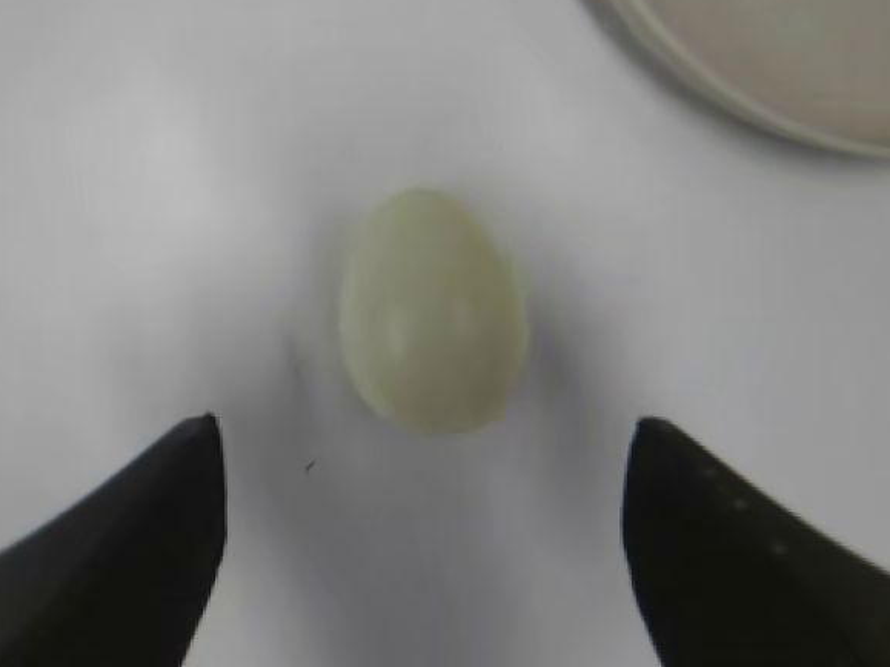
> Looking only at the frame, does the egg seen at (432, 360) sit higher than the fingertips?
yes
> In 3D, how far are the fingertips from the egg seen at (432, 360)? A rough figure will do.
5 cm
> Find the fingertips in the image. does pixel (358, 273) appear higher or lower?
higher
